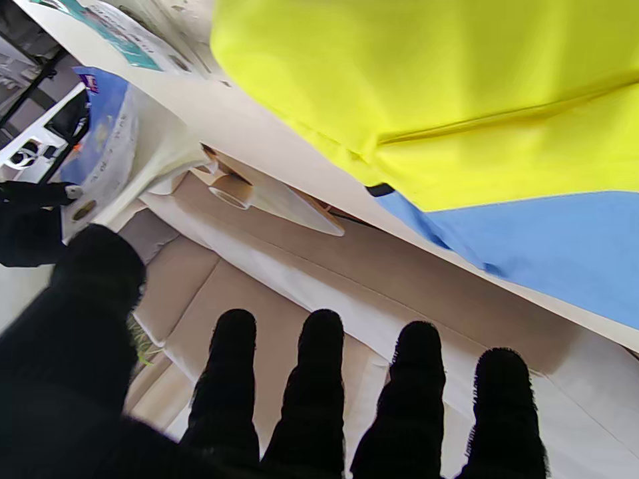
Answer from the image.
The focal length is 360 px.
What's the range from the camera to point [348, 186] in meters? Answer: about 0.472 metres
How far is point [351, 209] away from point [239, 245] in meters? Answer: about 0.274 metres
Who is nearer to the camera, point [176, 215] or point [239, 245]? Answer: point [239, 245]
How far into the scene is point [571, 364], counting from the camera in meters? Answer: about 0.460 metres
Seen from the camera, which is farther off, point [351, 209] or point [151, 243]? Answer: point [151, 243]
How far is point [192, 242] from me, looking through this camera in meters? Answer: about 0.797 metres
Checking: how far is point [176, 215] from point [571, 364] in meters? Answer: about 0.776 metres
